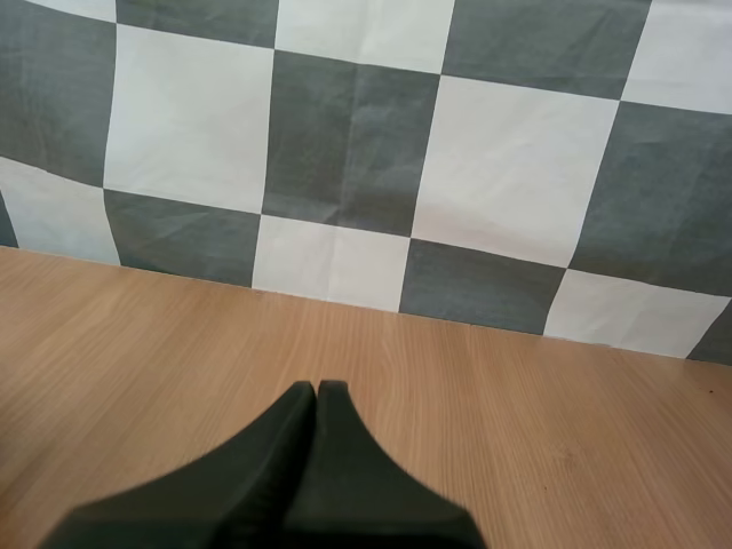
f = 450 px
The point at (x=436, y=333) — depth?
Approximately 43.9 cm
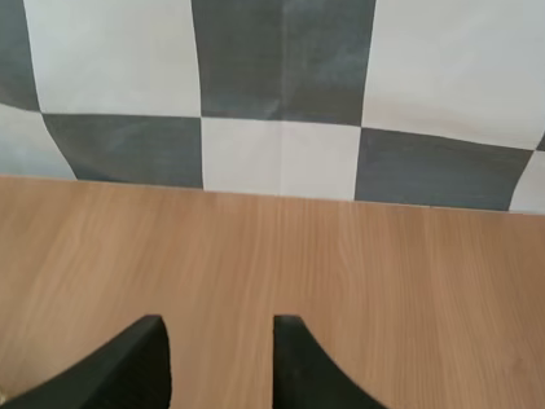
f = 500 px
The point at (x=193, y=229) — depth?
Approximately 48.7 cm
